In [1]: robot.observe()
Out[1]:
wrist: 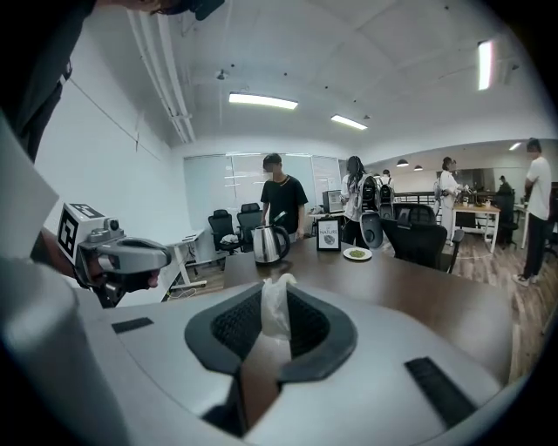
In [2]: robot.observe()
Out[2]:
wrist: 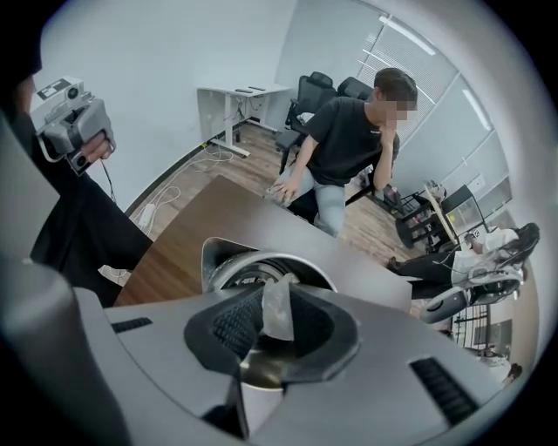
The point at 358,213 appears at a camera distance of 160 cm.
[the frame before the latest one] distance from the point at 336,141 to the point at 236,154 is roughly 337 cm
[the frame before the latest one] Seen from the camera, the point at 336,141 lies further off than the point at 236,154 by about 106 cm.
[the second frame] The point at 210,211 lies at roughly 31 cm from the camera.
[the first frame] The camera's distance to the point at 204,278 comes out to 205 cm.
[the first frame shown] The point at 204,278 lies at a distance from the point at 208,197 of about 169 cm.
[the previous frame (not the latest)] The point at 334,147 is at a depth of 390 cm.
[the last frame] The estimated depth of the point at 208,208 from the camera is 31 cm.
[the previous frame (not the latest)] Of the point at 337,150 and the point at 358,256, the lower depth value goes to the point at 358,256.
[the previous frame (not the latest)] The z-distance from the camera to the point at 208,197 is 272 cm.
